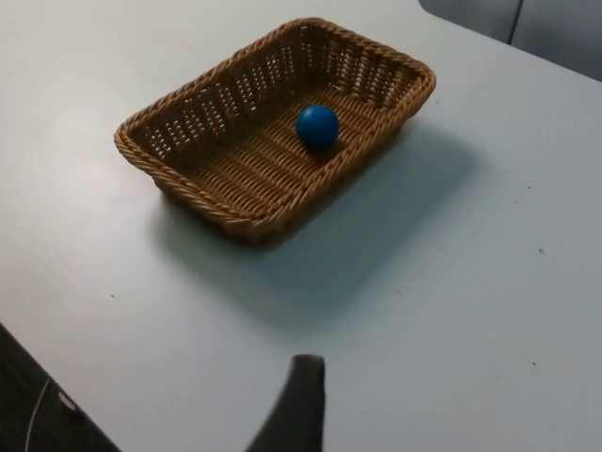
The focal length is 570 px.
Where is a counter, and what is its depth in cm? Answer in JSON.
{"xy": [451, 283], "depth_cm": 50.3}
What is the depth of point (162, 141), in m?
0.570
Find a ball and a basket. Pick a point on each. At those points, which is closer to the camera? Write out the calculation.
Ball: at (317, 127), depth ≈ 57.3 cm
Basket: at (274, 123), depth ≈ 63.1 cm
Compare the depths: 57.3 < 63.1
Closer to the camera: ball
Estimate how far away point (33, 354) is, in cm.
45.3
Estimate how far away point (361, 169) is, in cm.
59.9
